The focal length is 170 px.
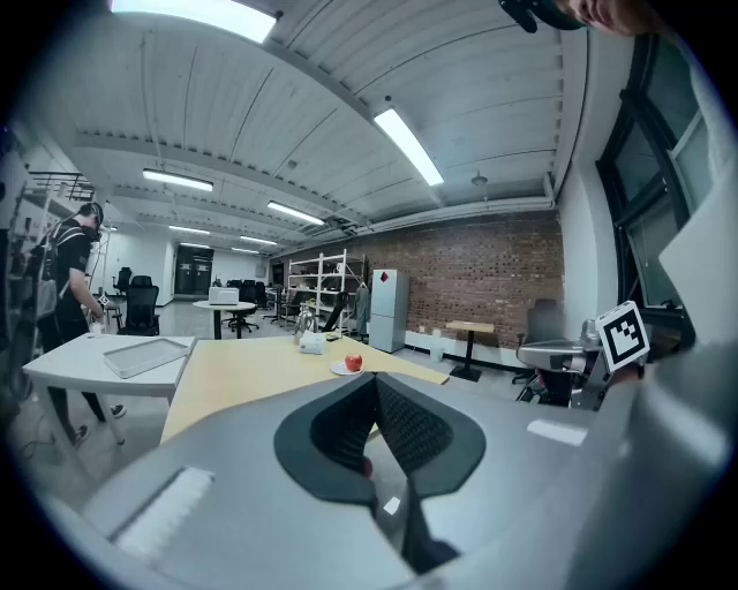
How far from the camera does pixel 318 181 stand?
256.0 centimetres

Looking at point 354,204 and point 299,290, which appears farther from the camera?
point 299,290

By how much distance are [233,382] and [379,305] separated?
2.73 metres

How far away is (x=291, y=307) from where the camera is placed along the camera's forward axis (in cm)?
421.6

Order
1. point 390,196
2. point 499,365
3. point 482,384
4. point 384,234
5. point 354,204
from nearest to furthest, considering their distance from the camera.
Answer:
point 482,384 → point 499,365 → point 390,196 → point 354,204 → point 384,234

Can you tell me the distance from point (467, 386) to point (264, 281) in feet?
21.09

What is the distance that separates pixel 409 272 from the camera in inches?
135.16

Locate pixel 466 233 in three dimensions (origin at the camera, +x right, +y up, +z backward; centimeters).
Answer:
(166.2, 99.8, -274.0)

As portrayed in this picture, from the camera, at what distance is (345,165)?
215.9 cm

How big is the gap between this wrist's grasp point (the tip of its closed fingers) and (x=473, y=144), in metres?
2.52

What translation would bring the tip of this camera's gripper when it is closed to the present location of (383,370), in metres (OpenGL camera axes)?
(0.050, -0.328, -0.670)

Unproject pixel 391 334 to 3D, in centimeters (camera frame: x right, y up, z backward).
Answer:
(35.4, -78.0, -297.6)

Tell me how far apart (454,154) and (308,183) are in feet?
7.54

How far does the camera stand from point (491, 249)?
2475 millimetres

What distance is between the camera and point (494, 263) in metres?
2.45

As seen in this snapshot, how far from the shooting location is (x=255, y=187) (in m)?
2.49

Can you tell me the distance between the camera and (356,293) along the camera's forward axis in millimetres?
3590

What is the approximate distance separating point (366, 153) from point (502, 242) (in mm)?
2436

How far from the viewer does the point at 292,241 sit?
5562 millimetres

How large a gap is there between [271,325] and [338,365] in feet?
13.84

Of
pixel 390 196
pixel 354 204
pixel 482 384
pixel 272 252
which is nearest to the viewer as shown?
pixel 482 384

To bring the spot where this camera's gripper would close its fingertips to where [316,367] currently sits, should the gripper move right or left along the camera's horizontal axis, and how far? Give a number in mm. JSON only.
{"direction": "left", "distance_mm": 262}

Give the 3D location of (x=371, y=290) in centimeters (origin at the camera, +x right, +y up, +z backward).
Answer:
(1.3, -1.2, -357.8)

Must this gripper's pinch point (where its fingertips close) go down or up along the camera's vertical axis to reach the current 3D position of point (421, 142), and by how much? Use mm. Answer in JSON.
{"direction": "up", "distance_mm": 1414}

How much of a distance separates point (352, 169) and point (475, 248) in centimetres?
233.6

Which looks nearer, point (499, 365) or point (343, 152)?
point (343, 152)

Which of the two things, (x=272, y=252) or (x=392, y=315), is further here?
(x=272, y=252)
